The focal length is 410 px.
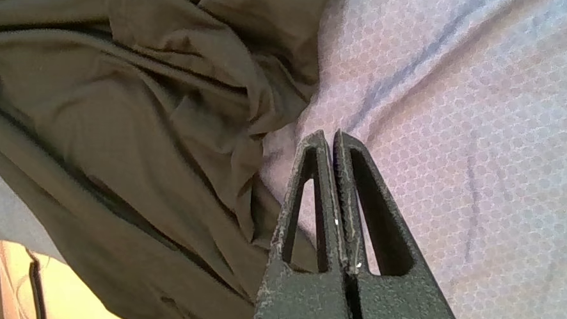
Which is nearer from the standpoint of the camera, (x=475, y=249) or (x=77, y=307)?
(x=475, y=249)

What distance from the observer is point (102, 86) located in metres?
0.36

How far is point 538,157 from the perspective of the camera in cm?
25.4

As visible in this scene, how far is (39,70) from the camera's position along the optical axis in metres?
0.37

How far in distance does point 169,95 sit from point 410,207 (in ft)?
0.68

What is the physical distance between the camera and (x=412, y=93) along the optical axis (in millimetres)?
279

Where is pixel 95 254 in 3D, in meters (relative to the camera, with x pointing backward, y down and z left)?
(-0.395, 0.089, 0.176)

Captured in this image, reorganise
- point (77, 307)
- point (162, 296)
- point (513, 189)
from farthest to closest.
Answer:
point (77, 307) > point (162, 296) > point (513, 189)

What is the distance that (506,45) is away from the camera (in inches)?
9.71

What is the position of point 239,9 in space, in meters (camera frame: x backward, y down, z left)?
(-0.284, -0.104, 0.030)

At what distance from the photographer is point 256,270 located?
0.33m

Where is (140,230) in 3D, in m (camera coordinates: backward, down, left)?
(-0.357, 0.060, 0.121)

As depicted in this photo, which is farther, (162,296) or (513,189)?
(162,296)

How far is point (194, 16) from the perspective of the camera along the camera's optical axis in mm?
294

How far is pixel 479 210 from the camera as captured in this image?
0.28m

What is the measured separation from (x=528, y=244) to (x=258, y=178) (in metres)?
0.20

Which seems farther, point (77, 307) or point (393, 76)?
point (77, 307)

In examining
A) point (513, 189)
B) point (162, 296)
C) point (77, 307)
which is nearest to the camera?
point (513, 189)

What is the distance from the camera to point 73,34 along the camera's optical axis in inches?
13.62

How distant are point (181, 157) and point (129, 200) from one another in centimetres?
6.4

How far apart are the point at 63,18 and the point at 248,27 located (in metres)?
0.17

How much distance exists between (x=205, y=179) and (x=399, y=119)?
164 mm

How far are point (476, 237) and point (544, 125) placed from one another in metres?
0.09
